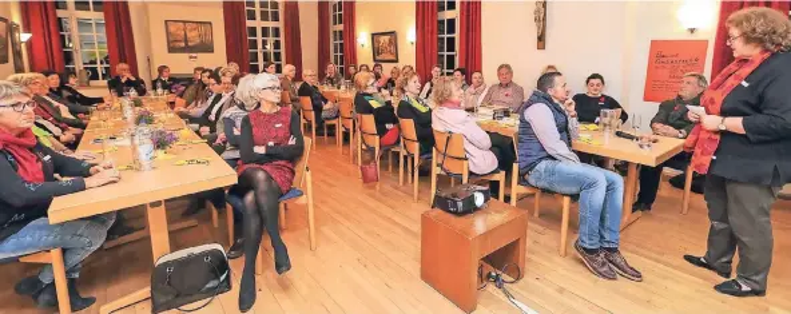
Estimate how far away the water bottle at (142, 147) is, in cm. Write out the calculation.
Edge pixels: (140, 125), (147, 170)
Actual size ≈ 22.3 cm
Size in the image = sqrt((147 - 140)^2 + (170 - 125)^2) = 46 px
Focal length ≈ 450 px
Depth = focal length * actual size / size in the image = 450 * 22.3 / 46 = 218.2 cm
